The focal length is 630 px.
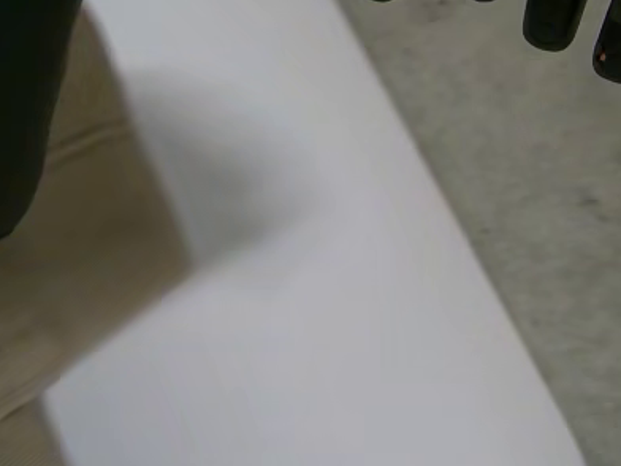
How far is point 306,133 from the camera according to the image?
35.5cm

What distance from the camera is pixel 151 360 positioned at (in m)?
0.194

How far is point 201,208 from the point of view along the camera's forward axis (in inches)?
9.69

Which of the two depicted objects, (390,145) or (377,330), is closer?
(377,330)

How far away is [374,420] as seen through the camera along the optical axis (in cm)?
28.2

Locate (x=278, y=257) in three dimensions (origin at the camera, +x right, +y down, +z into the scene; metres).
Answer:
(-0.014, 0.011, 0.275)

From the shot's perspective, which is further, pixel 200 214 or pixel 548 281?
pixel 548 281

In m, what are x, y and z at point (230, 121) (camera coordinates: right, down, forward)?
(-0.036, -0.052, 0.291)

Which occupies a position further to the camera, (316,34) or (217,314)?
(316,34)

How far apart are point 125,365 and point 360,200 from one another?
0.217 m

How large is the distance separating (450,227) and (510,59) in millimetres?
145

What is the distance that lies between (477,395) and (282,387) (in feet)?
0.673

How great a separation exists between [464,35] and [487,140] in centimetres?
8.8

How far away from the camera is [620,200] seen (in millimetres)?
488

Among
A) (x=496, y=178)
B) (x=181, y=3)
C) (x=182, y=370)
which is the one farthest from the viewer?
(x=496, y=178)

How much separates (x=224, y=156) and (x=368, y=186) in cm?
14.8

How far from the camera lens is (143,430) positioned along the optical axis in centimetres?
18.2

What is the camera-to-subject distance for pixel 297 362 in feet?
0.833

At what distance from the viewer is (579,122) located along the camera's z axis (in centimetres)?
48.2

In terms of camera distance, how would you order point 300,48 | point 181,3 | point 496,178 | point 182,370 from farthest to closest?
point 496,178 → point 300,48 → point 181,3 → point 182,370

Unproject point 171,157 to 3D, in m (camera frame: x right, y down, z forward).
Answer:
(-0.052, -0.029, 0.243)

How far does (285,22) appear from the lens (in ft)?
1.326

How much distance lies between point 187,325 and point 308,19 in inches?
11.73
